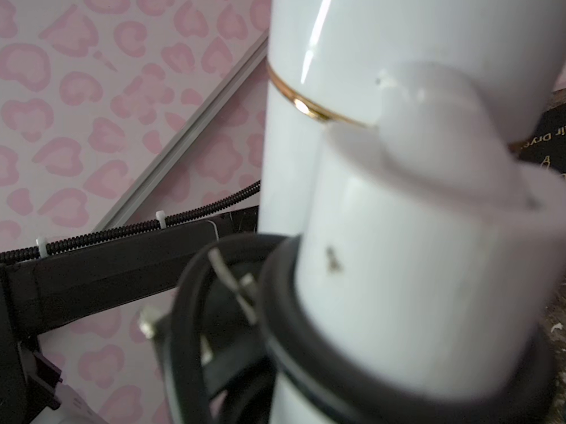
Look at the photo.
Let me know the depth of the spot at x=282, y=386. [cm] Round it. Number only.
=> 6
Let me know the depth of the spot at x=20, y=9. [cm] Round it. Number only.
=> 64
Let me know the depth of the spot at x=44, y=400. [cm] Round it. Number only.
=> 34
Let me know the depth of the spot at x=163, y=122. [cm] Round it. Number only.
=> 71
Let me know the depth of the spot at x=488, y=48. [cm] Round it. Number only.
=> 6
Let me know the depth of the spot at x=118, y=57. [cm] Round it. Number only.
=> 69
